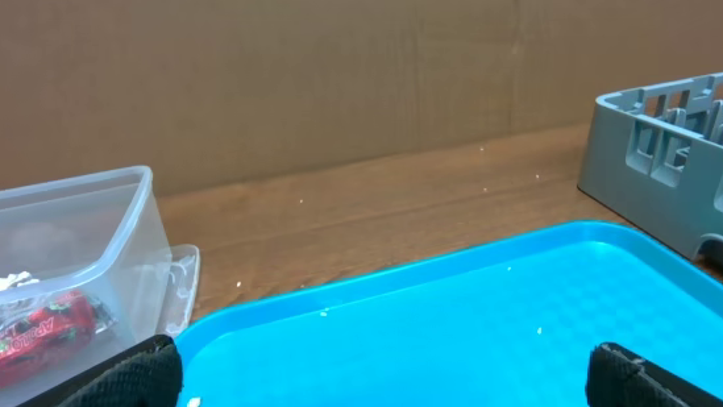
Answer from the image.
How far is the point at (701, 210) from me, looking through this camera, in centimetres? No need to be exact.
around 34 centimetres
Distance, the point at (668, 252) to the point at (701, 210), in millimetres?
around 45 millimetres
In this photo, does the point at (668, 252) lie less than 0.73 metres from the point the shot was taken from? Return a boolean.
true
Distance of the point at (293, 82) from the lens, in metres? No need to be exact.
around 0.56 metres
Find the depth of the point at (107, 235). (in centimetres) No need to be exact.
around 43 centimetres
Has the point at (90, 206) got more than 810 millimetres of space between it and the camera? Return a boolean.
false
